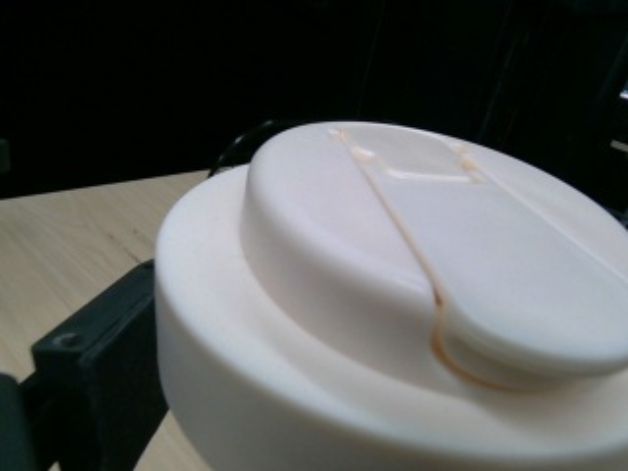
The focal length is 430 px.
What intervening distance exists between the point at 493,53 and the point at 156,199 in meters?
1.336

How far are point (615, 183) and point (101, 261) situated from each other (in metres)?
1.900

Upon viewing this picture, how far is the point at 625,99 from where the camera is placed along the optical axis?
4.991 feet

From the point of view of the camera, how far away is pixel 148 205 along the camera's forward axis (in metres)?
0.530

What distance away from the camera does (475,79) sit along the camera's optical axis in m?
1.490

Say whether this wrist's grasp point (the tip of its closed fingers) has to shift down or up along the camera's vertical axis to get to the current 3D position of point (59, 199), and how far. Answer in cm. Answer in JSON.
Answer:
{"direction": "up", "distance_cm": 4.7}

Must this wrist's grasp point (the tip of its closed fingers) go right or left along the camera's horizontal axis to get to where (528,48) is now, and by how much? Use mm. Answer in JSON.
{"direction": "right", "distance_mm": 760}

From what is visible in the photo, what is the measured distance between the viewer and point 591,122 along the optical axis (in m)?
1.409

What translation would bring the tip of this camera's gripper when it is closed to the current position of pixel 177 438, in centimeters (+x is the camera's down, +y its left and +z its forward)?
(12.2, 10.4, 16.5)

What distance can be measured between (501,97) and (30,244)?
1.597m

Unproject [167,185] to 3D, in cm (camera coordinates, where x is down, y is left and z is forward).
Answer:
(-6.6, 19.2, 58.4)

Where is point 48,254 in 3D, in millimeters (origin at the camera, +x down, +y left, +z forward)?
(17, 244, 416)

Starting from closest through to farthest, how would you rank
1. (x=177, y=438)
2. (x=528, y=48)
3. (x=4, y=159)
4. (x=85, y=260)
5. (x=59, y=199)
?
(x=177, y=438) < (x=4, y=159) < (x=85, y=260) < (x=59, y=199) < (x=528, y=48)

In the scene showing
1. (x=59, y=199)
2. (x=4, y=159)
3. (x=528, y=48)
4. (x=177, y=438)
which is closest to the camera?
(x=177, y=438)

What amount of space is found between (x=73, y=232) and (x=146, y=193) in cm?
12.0

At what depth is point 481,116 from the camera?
156.3 cm

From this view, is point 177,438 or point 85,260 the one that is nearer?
point 177,438

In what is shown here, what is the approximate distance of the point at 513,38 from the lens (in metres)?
1.431

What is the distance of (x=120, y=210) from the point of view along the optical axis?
50.7cm

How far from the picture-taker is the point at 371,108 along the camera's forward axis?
167.3cm

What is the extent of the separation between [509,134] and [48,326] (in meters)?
1.661

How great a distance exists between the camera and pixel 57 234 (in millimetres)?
445

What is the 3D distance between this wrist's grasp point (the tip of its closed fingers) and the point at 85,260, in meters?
0.384

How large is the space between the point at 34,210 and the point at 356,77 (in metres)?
1.331

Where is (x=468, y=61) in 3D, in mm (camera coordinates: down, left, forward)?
(-628, -556, 1491)

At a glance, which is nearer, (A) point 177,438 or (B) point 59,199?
(A) point 177,438
